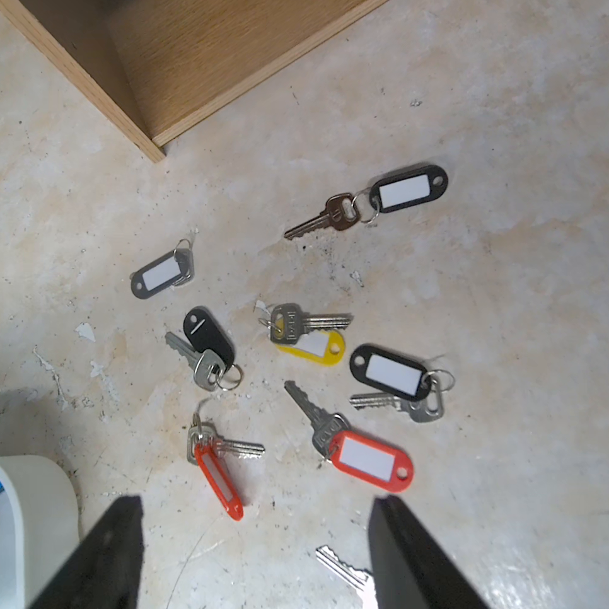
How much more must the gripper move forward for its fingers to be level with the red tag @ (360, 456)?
Estimated 4.7 in.
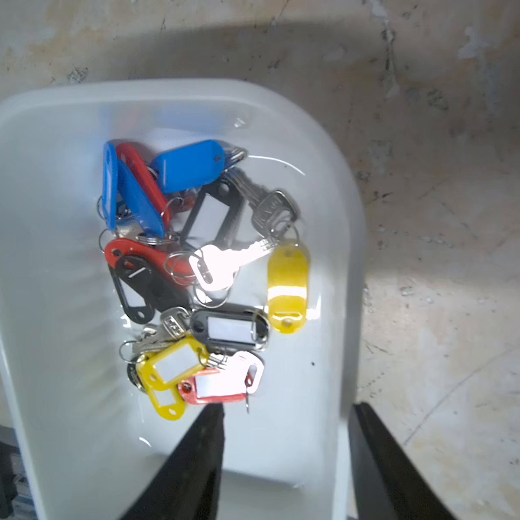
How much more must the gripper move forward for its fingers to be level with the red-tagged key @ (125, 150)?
Estimated 3.8 in.
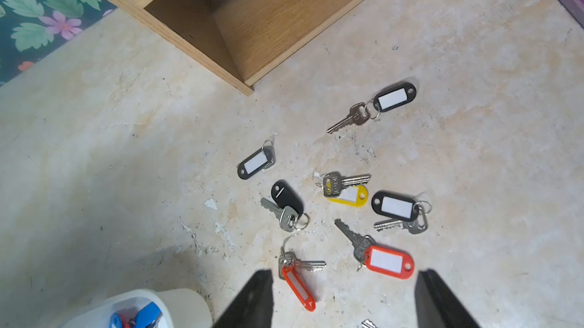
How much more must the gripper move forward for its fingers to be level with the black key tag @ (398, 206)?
Estimated 6.0 in.
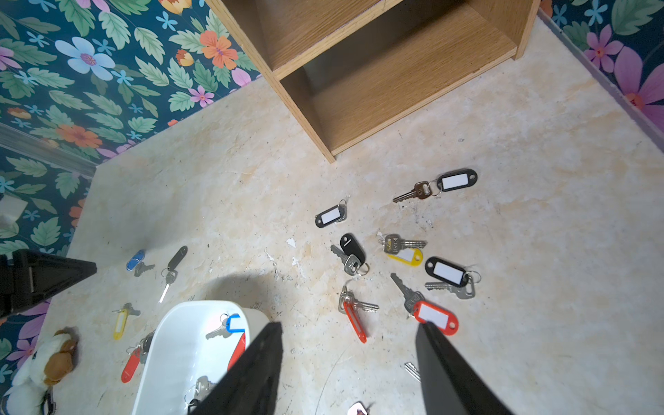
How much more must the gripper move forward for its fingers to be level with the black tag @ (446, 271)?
Estimated 5.9 in.
